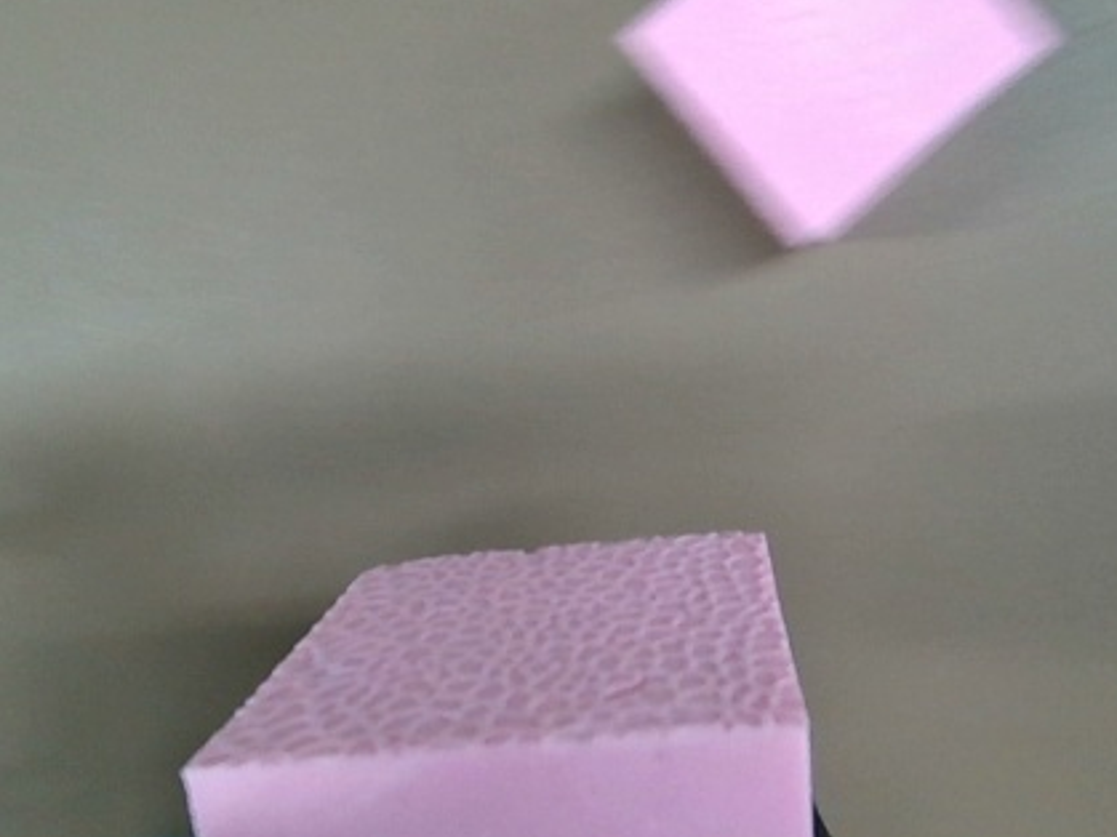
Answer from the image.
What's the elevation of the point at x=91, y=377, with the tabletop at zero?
0.0 inches
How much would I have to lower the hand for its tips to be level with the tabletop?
5.4 inches
